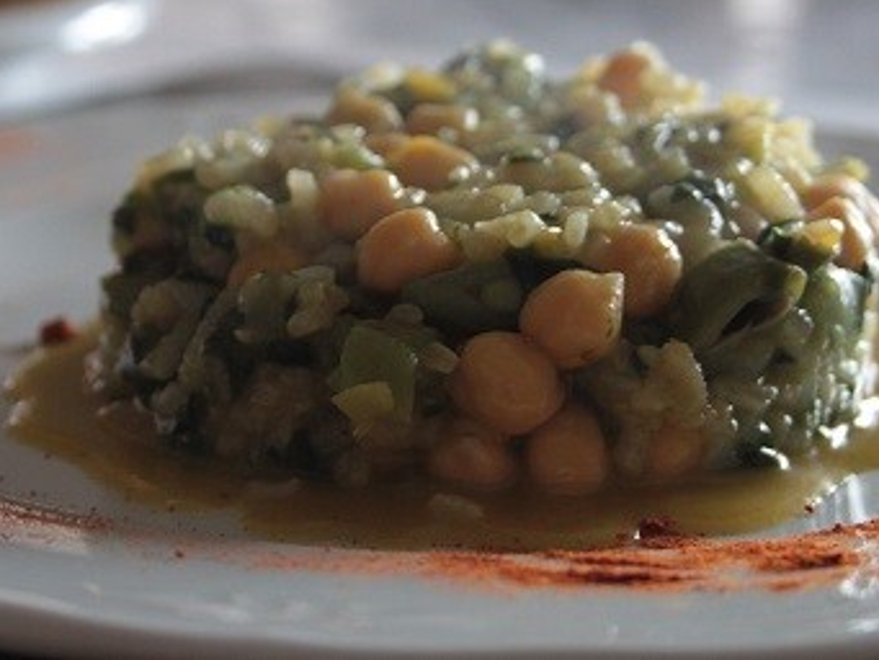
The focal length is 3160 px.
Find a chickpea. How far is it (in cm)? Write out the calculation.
Location: (506, 382)
Opposite edges: (460, 357), (555, 411)
Size in the image = √((555 − 460)² + (411 − 357)²) = 109 px
Real size ≈ 1.3 cm
Distance from the camera = focal length × real size ÷ size in the image = 3160 × 1.3 ÷ 109 = 37.7 cm
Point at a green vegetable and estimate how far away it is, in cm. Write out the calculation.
Location: (733, 295)
Opposite edges: (671, 323), (795, 266)
Size in the image = √((795 − 671)² + (323 − 266)²) = 136 px
Real size ≈ 1.6 cm
Distance from the camera = focal length × real size ÷ size in the image = 3160 × 1.6 ÷ 136 = 37.2 cm
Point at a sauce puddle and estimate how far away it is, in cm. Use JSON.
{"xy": [519, 519], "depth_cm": 36.2}
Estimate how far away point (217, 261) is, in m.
0.39
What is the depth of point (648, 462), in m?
0.37
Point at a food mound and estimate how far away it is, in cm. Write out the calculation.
Location: (498, 282)
Opposite edges: (104, 290), (877, 274)
Size in the image = √((877 − 104)² + (290 − 274)²) = 773 px
Real size ≈ 9.2 cm
Distance from the camera = focal length × real size ÷ size in the image = 3160 × 9.2 ÷ 773 = 37.6 cm
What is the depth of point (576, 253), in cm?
36.7
